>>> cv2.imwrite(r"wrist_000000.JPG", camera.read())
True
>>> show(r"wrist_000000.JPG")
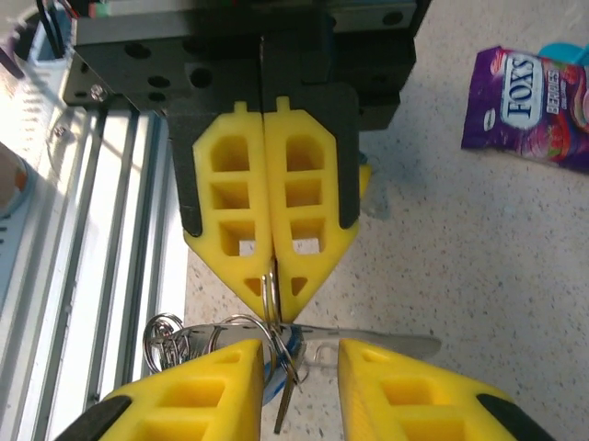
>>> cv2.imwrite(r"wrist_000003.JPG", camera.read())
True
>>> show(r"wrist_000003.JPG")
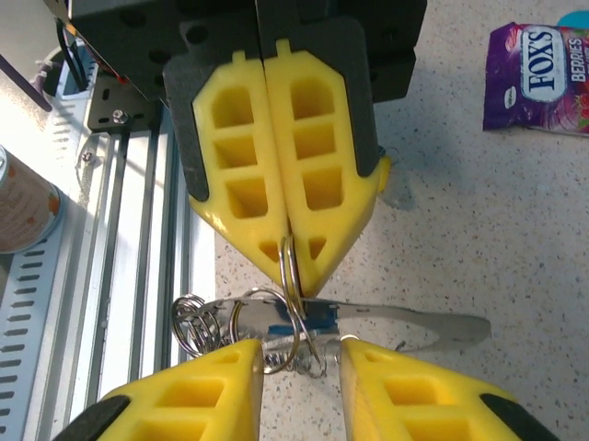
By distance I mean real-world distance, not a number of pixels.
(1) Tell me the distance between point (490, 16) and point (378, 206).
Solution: About 11.0 inches apart.
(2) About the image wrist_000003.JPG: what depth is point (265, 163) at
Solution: Estimated at 3.7 inches.
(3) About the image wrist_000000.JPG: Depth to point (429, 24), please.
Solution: Roughly 16.3 inches from the viewpoint.
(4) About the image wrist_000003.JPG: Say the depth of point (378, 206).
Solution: About 12.0 inches.
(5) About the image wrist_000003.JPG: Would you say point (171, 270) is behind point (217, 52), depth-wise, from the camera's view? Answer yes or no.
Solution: yes
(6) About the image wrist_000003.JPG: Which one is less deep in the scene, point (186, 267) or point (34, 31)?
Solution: Going with point (186, 267).
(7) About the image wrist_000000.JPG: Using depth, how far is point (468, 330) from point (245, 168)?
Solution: About 9.7 inches.
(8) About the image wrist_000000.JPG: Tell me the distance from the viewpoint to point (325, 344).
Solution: Approximately 10.6 inches.
